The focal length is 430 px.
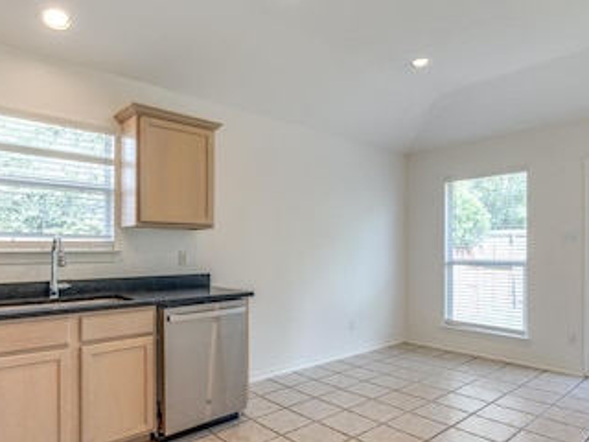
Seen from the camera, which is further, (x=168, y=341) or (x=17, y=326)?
(x=168, y=341)

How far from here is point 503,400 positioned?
3.39 meters

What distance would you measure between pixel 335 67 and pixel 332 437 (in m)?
2.80

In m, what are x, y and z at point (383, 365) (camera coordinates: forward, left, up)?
(4.33, -0.88, -1.49)

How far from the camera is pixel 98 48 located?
288 centimetres

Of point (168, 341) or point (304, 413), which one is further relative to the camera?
point (304, 413)

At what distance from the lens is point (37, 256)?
2677 millimetres

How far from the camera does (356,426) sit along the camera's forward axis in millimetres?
2851

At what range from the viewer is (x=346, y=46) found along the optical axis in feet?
11.2

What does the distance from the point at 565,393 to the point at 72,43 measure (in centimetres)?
453

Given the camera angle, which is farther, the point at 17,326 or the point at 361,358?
the point at 361,358

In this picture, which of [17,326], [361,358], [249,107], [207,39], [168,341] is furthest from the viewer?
[361,358]

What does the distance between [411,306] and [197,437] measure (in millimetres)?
3447

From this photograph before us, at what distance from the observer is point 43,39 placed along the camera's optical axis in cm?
271

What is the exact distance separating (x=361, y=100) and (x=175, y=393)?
9.98 feet

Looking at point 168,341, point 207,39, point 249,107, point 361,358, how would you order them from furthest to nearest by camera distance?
point 361,358 → point 249,107 → point 207,39 → point 168,341

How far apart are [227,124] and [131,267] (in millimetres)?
1476

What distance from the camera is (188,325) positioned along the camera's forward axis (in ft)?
8.79

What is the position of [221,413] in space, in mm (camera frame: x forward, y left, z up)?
(2785, 501, -1309)

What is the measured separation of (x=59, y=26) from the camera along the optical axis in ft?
8.71

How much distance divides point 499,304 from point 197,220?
3390 millimetres

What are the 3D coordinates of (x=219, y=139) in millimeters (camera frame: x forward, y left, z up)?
(3720, 651, 667)

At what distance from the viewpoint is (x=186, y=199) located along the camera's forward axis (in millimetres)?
3126
